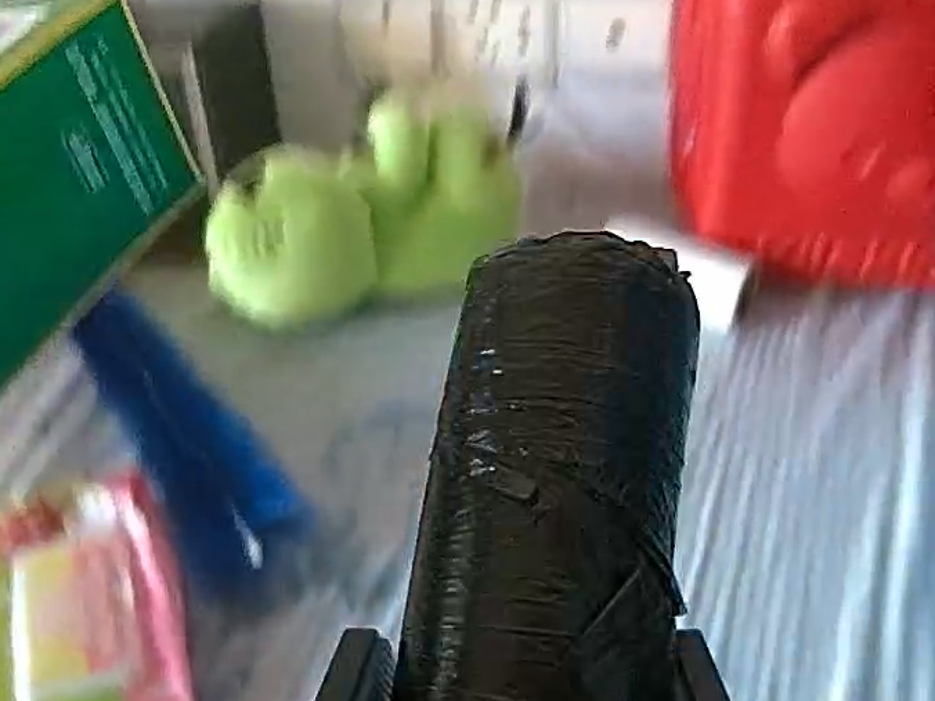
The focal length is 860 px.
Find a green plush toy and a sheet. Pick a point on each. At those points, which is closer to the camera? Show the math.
Green plush toy: pixel (389, 219), depth ≈ 49.3 cm
Sheet: pixel (843, 574), depth ≈ 39.0 cm
Depths: 39.0 < 49.3
Closer: sheet
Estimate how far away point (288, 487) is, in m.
0.390
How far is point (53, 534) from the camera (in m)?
0.388
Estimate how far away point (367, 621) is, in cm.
38.1
